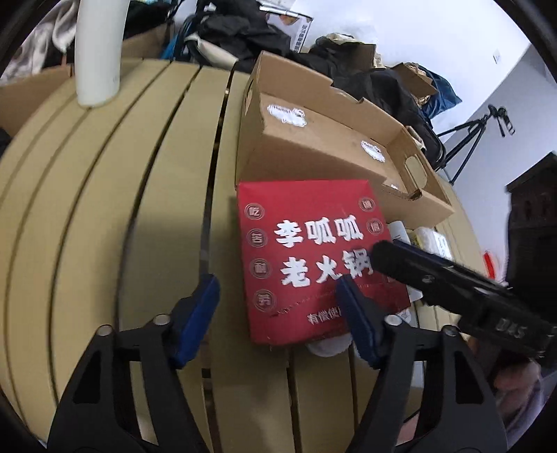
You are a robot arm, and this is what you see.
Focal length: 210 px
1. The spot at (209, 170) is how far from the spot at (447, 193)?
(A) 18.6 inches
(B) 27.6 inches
B
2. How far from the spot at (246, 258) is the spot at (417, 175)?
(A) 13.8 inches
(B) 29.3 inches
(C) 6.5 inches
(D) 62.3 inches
A
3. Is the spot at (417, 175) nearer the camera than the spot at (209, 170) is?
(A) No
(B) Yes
A
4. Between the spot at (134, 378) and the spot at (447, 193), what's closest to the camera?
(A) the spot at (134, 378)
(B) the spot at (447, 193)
A
